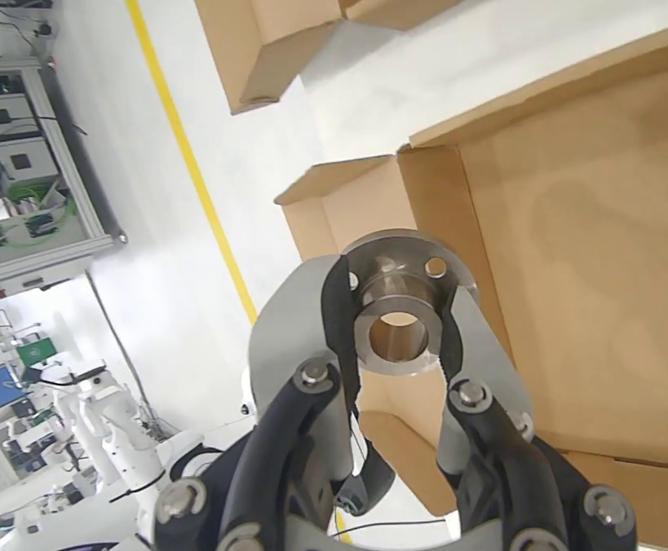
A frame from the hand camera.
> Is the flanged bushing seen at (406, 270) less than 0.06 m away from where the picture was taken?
nope
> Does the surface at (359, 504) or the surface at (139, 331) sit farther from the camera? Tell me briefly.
The surface at (139, 331), I'd say.
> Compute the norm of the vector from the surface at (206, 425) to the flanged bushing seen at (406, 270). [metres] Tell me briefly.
Approximately 3.27 m.
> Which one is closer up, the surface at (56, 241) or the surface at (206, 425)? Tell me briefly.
The surface at (56, 241), it seems.
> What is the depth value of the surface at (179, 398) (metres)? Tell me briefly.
I'd say 3.18 m.
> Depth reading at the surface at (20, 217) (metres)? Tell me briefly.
The depth is 2.50 m.
